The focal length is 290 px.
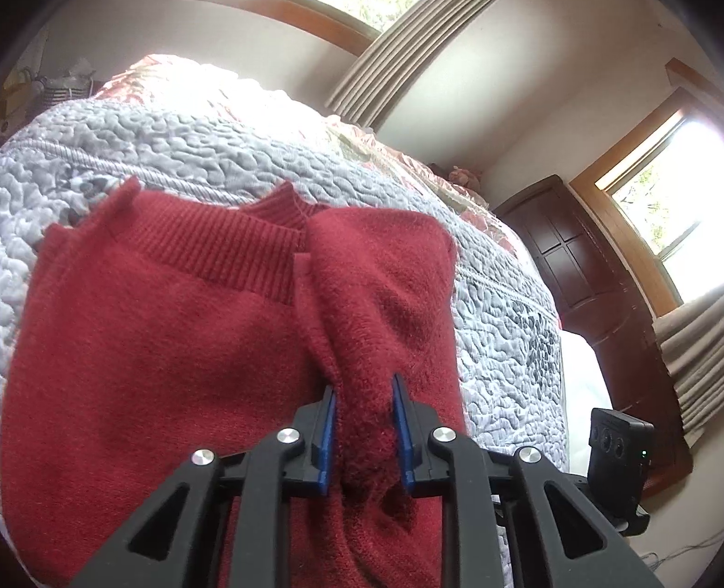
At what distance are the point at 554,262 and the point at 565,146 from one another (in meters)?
0.896

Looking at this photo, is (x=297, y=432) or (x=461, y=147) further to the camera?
(x=461, y=147)

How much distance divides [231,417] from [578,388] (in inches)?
28.13

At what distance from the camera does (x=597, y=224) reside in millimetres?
1084

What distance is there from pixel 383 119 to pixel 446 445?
172.3 cm

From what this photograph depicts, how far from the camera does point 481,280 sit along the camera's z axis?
1.243 feet

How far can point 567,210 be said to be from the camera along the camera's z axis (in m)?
1.231

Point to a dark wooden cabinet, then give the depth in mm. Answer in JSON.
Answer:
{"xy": [591, 271], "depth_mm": 1044}

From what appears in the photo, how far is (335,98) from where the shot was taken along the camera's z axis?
4.203ft

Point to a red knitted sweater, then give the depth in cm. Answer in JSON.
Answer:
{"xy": [147, 326], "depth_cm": 13.5}

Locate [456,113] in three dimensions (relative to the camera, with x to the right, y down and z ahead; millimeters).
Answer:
(585, -1143, 1461)

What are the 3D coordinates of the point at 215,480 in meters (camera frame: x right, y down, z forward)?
(-0.038, 0.048, 0.055)

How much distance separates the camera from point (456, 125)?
1.535 m

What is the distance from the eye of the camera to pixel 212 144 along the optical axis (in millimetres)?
246

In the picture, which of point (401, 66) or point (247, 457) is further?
point (401, 66)

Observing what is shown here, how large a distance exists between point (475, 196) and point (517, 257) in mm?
585

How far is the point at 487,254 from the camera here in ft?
1.361

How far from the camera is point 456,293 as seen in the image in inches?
13.32
